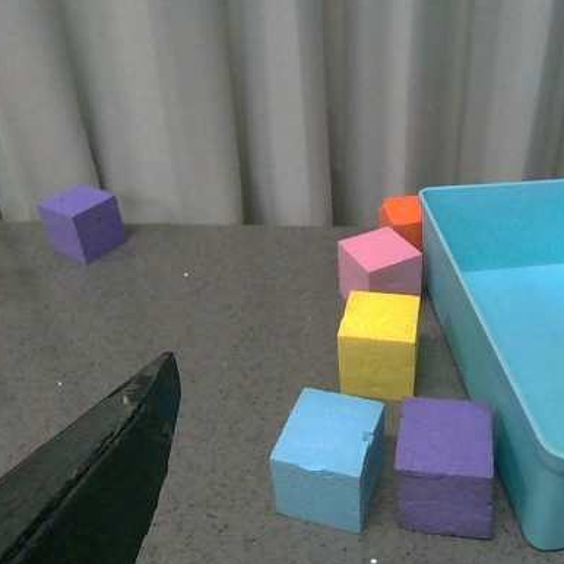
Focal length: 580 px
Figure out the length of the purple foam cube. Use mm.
Around 82 millimetres
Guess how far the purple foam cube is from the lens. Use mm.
Around 343 millimetres
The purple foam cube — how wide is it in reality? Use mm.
Around 58 millimetres
